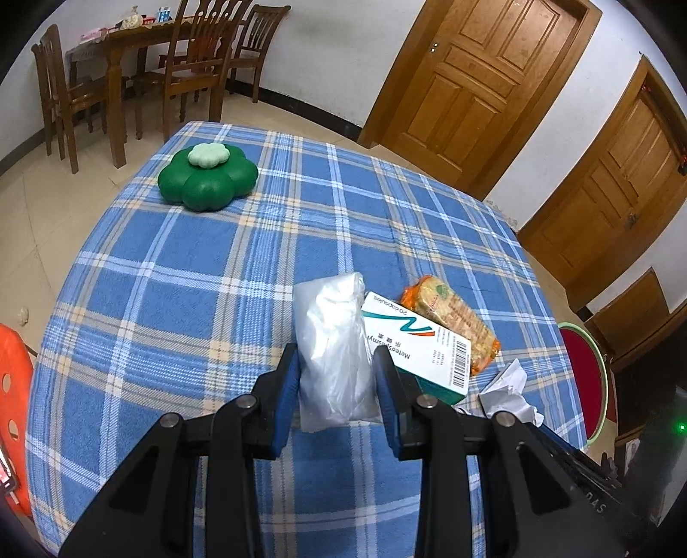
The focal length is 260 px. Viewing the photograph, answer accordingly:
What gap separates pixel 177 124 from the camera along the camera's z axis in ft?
4.126

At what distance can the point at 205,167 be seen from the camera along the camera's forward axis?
7.55 inches

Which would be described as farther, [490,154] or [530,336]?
[490,154]

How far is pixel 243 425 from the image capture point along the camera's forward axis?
6.4 cm

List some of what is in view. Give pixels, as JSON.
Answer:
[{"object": "clear plastic bag", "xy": [332, 343]}]

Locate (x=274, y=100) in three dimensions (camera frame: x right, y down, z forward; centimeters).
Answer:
(-55.2, -152.8, 176.0)

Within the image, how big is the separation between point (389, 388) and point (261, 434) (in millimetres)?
44

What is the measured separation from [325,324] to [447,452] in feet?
0.236

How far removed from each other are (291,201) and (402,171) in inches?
8.41

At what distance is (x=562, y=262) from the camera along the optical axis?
1662 mm

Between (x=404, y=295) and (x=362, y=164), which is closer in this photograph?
(x=404, y=295)

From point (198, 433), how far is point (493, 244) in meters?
0.402

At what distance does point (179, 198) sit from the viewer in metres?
0.188

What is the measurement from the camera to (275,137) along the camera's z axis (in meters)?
0.315

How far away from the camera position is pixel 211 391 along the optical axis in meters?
0.129

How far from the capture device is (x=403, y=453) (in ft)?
0.204

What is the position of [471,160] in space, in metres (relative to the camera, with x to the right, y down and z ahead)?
(0.965, -0.907, 1.620)

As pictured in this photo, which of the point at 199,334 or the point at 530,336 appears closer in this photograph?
the point at 199,334
